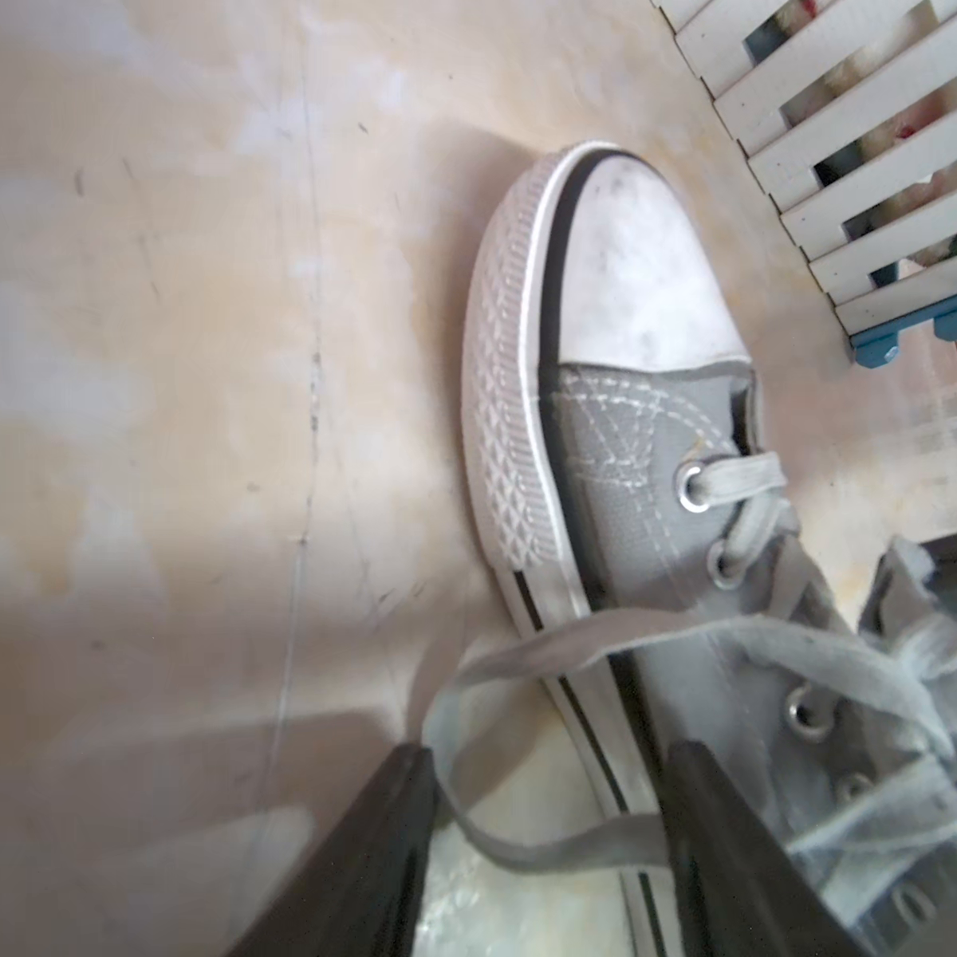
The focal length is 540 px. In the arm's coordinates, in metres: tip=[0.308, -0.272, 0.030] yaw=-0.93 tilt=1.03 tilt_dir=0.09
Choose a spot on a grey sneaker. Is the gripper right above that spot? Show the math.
Grey sneaker: at (655, 526)
Where the gripper would land: (483, 765)
Gap right in the image: about 0.010 m
Gap up in the image: about 0.041 m
Image right, in the arm's axes = (cos(yaw), sin(yaw)) = (cos(-0.93), sin(-0.93)) = (0.598, -0.802)
Image up, in the arm's axes = (-sin(yaw), cos(yaw)) = (0.802, 0.598)
Move = gap right * image right + gap up * image up = 0.010 * (0.598, -0.802) + 0.041 * (0.802, 0.598) = (0.039, 0.016) m
New position = tip + move = (0.308, -0.272) + (0.039, 0.016) = (0.347, -0.256) m
Length of the move = sqrt(0.039^2 + 0.016^2) = 0.042 m
Lined up (within 0.02 m)? 0.042 >= 0.02, so no
